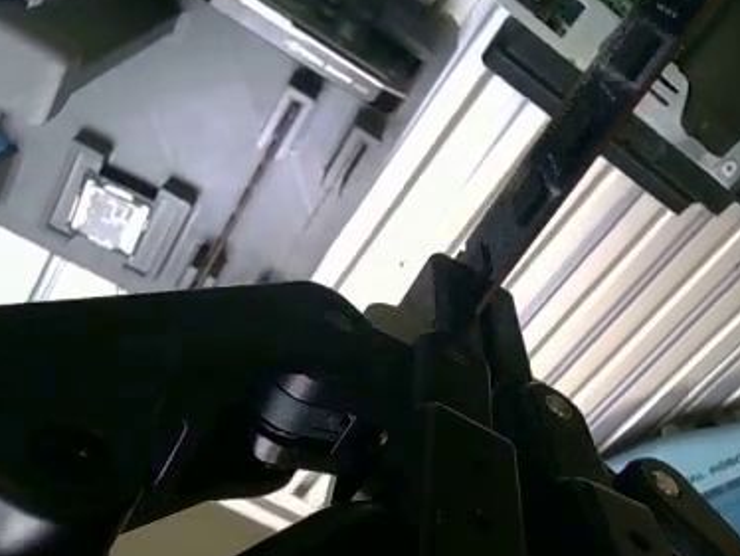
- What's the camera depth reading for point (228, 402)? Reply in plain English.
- The photo places point (228, 402) at a depth of 9.6 cm.
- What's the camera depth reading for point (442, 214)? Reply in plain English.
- The photo places point (442, 214) at a depth of 42.2 cm.
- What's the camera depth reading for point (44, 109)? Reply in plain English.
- The photo places point (44, 109) at a depth of 26.0 cm.
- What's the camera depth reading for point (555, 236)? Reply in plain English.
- The photo places point (555, 236) at a depth of 42.2 cm.
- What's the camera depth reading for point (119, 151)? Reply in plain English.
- The photo places point (119, 151) at a depth of 40.9 cm.
